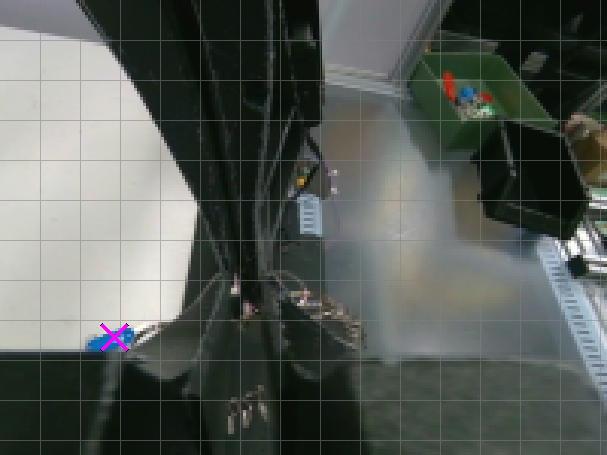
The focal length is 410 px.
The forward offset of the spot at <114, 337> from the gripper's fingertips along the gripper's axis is 0.099 meters.
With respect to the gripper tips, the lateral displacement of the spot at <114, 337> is 0.138 meters to the left.
